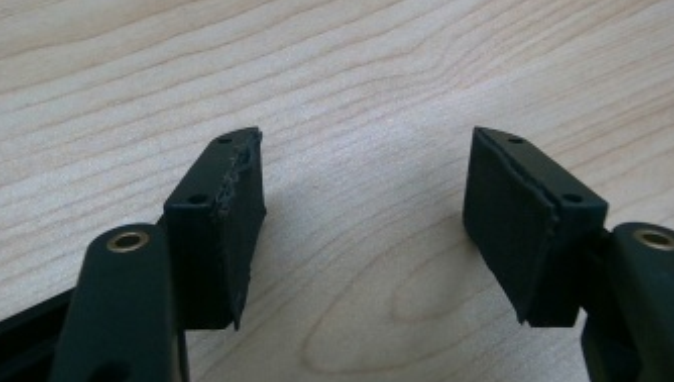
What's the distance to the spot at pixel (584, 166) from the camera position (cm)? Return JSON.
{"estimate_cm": 11.6}

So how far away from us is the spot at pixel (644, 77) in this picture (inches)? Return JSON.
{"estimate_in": 5.1}

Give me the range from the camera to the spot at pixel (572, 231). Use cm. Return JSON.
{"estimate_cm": 7.0}

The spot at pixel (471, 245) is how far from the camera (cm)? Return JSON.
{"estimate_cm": 10.6}

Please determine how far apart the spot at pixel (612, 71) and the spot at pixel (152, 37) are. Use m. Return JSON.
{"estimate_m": 0.140}

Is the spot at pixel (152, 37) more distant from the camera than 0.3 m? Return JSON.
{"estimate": false}

